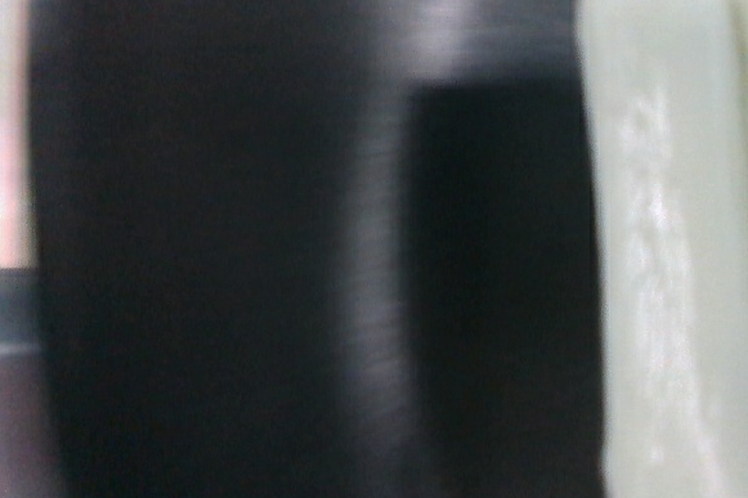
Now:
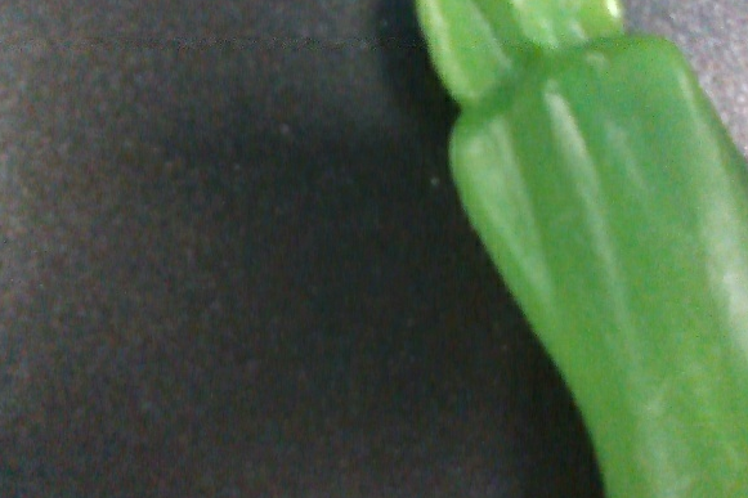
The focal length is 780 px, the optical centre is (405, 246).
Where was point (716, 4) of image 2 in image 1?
out of view
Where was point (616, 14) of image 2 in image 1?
out of view
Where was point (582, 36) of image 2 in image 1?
out of view
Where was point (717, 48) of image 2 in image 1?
out of view
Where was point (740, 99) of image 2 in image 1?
out of view
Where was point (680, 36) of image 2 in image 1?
out of view
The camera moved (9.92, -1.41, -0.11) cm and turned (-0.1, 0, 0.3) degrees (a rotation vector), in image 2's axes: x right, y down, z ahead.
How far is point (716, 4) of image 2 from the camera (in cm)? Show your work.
In image 1: out of view, so can't triangulate
Depth by eye ≈ 8.4 cm
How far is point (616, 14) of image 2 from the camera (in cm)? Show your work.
In image 1: out of view, so can't triangulate
Depth by eye ≈ 6.9 cm
